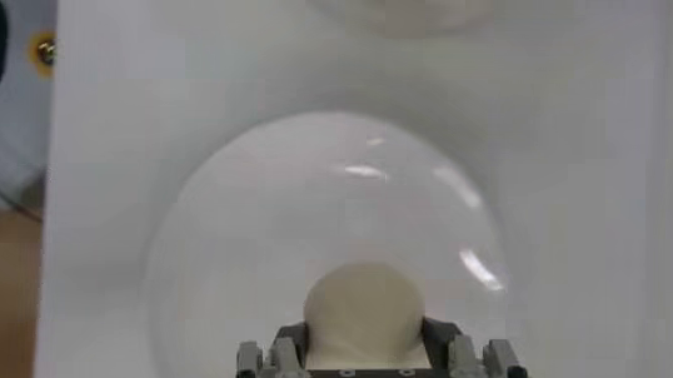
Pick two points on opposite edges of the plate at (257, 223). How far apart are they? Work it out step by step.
Real size: about 29.3 cm
Opposite edges: (149, 320), (476, 195)
Size in pixels = sqrt((476 - 149)^2 + (320 - 195)^2) = 350 px
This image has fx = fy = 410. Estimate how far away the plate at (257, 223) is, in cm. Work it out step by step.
Distance = focal length * real size / size in pixels = 410 * 29.3 / 350 = 34.3 cm
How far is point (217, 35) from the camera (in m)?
0.339
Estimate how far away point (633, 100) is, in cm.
44.7
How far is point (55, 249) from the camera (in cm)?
31.3
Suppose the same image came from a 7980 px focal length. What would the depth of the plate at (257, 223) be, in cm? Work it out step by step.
Distance = focal length * real size / size in pixels = 7980 * 29.3 / 350 = 668.0 cm
